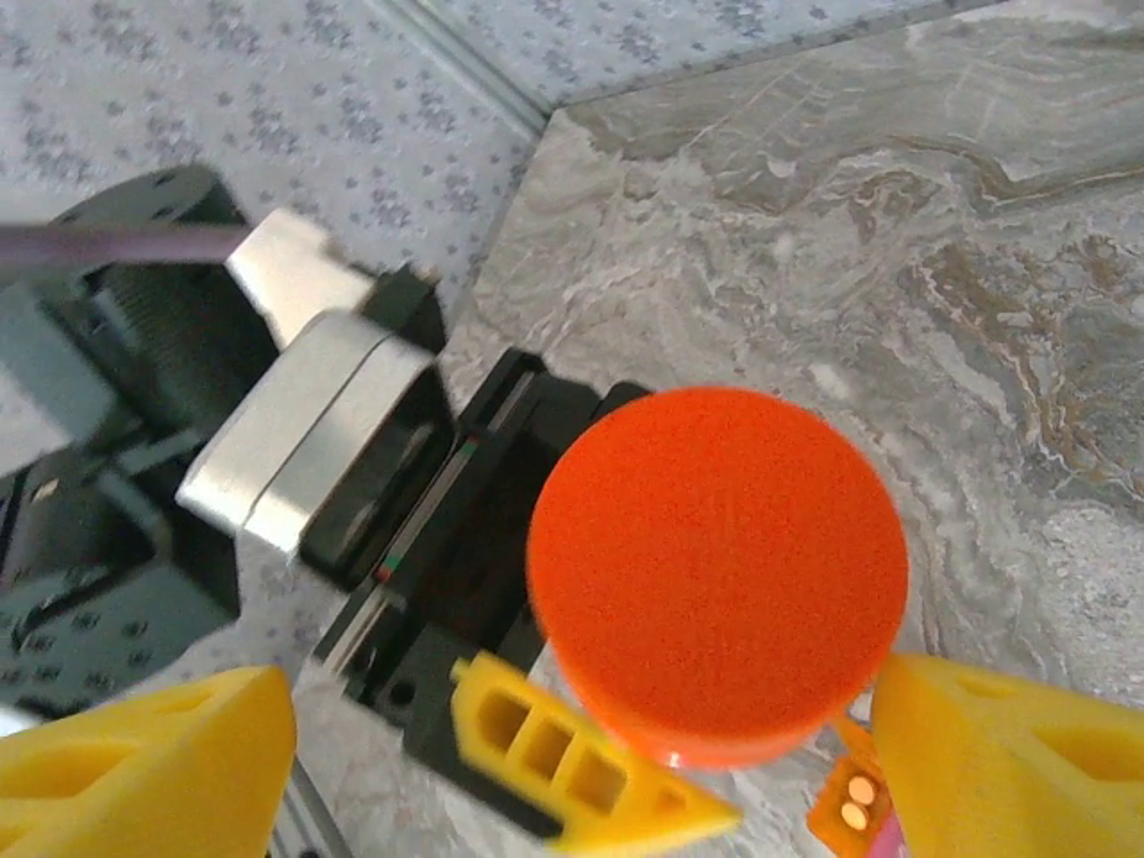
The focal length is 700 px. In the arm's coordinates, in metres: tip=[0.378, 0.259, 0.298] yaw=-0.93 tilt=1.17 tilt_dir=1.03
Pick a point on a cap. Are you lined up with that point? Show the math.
Cap: at (714, 571)
Going straight down, the gripper lands at: (1065, 807)
Offset right in the image ≈ 0.022 m (measured parallel to the ground, though from here the point appears left of the landing spot)
Offset up in the image ≈ 0.012 m
Image right, in the arm's axes = (cos(yaw), sin(yaw)) = (cos(-0.93), sin(-0.93)) = (0.598, -0.802)
Image up, in the arm's axes = (-sin(yaw), cos(yaw)) = (0.802, 0.598)
Move = offset right · image right + offset up · image up = 0.022 · (0.598, -0.802) + 0.012 · (0.802, 0.598) = (0.023, -0.010) m
New position = tip + move = (0.378, 0.259) + (0.023, -0.010) = (0.401, 0.249) m
Length of the move = √(0.023² + (-0.010)²) = 0.025 m
Lined up (within 0.02 m)? 0.025 ≥ 0.02, so no
